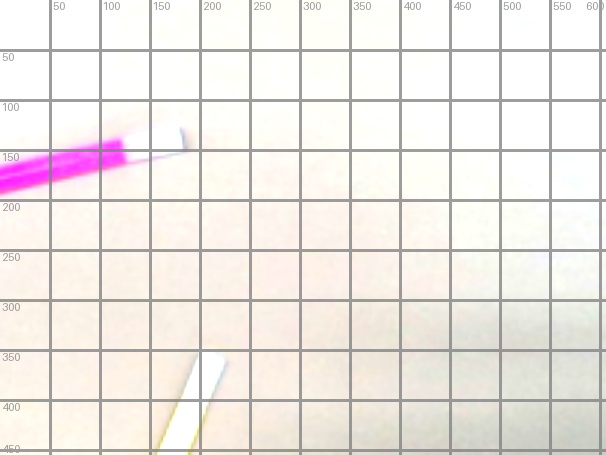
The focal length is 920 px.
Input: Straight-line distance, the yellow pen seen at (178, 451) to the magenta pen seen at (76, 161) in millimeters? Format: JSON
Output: {"result_mm": 198}
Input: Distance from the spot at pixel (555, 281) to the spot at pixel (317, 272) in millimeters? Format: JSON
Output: {"result_mm": 150}
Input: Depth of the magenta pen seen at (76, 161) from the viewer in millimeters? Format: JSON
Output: {"result_mm": 551}
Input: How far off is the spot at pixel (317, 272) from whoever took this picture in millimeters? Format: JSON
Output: {"result_mm": 587}
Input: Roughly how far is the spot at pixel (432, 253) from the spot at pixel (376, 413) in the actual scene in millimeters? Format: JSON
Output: {"result_mm": 109}
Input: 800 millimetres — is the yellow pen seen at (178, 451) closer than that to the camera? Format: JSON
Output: {"result": true}
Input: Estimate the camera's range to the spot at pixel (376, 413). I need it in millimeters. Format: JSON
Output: {"result_mm": 603}
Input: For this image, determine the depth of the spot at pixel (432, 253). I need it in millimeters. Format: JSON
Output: {"result_mm": 596}
